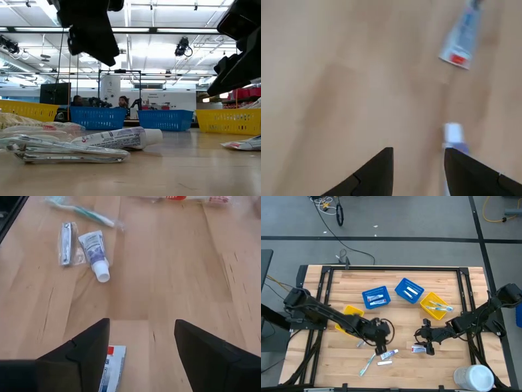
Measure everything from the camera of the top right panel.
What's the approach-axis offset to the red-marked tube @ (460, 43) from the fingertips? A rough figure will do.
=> About 7 in
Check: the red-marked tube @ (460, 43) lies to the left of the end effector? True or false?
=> False
